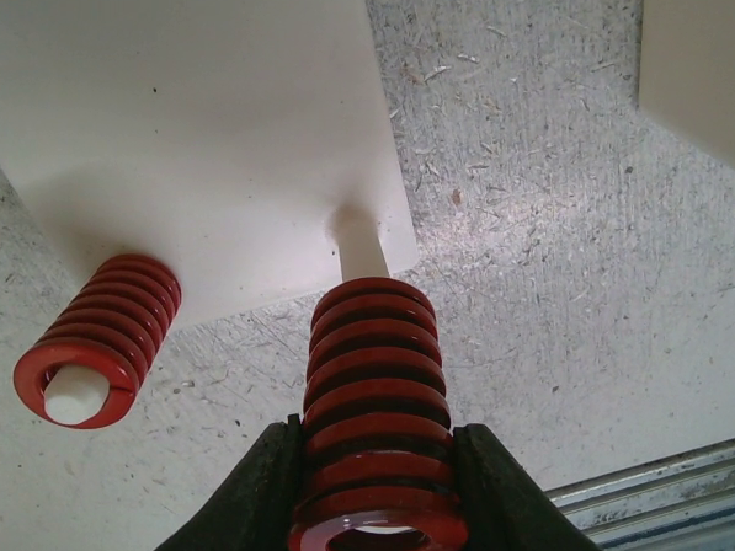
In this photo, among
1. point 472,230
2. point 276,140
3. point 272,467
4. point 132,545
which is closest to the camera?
point 272,467

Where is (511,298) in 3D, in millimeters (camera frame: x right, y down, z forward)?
(62, 10, 206)

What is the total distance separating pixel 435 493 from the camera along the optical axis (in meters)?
0.077

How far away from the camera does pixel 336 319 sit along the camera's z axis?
0.107m

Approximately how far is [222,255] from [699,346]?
0.227 m

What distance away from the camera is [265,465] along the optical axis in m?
0.071

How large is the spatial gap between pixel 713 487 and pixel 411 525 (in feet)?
1.001

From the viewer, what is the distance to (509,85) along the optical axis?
0.163m

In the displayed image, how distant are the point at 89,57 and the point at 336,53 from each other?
0.072m

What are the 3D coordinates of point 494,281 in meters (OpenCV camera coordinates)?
(0.053, 0.002, 0.201)

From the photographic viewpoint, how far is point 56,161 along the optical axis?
0.155m

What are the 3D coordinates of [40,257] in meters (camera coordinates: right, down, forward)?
(-0.121, -0.007, 0.179)

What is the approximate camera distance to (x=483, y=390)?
23.0 centimetres

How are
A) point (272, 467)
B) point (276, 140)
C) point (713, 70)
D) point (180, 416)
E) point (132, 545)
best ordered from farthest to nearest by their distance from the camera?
point (132, 545), point (180, 416), point (276, 140), point (713, 70), point (272, 467)

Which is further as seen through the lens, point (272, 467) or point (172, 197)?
point (172, 197)

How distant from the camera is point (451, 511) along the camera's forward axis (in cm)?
7.7

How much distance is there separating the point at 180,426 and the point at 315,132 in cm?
15.1

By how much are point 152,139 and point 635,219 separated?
0.184 meters

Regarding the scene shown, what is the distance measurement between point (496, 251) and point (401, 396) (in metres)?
0.119

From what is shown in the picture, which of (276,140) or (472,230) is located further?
(472,230)

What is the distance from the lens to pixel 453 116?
0.548 ft

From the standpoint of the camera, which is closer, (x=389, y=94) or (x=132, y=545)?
(x=389, y=94)

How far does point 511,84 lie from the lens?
0.163 metres
